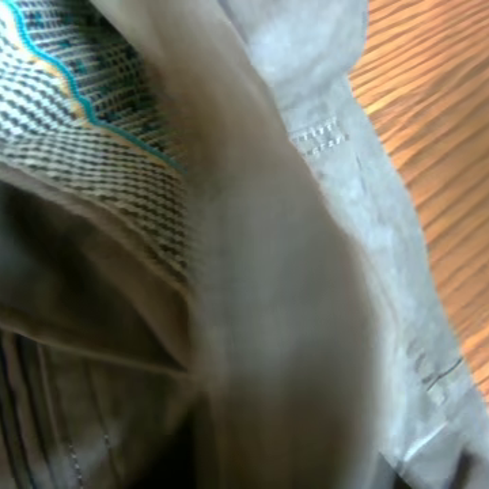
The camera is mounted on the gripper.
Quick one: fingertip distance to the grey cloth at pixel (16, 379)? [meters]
0.112
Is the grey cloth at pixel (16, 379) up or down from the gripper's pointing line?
down
